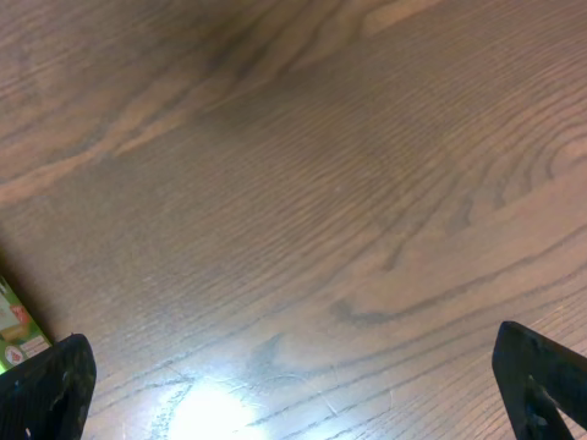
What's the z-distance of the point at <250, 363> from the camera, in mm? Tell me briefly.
304 mm from the camera.
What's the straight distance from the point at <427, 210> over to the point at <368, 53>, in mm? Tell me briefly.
Estimated: 139 mm.
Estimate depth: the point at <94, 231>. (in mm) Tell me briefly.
About 295 mm.
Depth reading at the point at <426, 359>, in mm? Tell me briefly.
Approximately 320 mm.
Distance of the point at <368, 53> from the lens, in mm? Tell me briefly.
Approximately 329 mm.
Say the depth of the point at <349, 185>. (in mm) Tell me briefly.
320 mm, roughly.
